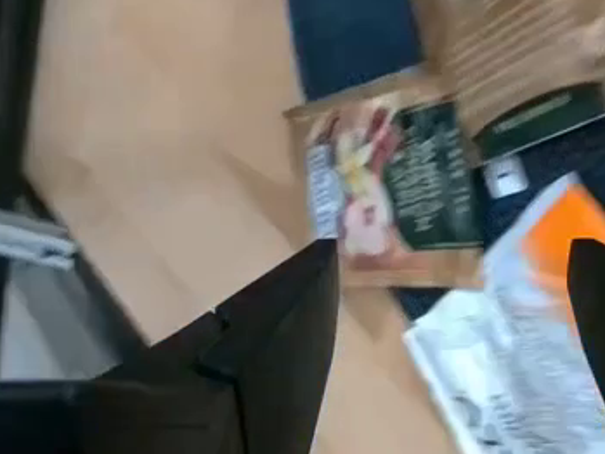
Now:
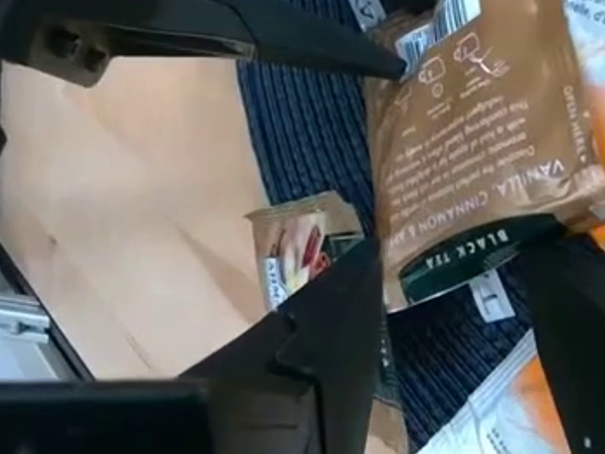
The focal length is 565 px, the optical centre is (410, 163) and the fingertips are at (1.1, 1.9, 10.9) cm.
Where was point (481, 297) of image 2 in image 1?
[495, 175]
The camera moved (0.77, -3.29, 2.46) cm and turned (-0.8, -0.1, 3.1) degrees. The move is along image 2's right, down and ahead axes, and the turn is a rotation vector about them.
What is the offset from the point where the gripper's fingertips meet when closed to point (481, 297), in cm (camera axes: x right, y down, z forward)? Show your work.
Match in image 1: (495, 175)
Lens distortion: small
With the camera's turn undone = (495, 175) rotated by (0.8, 0.1, -3.1) degrees = (496, 162)
Shift in y = 162 − 297 = -135 px
Pixels from centre = 162 − 163 = -1 px
Depth = (focal length × move down − pixels from centre × move ahead) ÷ shift = (565 × (-3.29) − (-1) × 2.46) ÷ (-135) = (-1858.85 − (-2.46)) ÷ (-135) = -1856.39 ÷ (-135) = 13.8 cm
Right of the camera = (x − centre x) × depth ÷ focal length = (481 − 410) × 13.8 ÷ 565 = 1.7 cm
Down from the camera = (y − centre y) × depth ÷ focal length = (297 − 163) × 13.8 ÷ 565 = 3.3 cm
Offset = (right, down, depth) − fingertips = (1.7, 3.3, 13.8) − (1.1, 1.9, 10.9) = (0.6, 1.4, 2.9) cm
Between the fingers? no
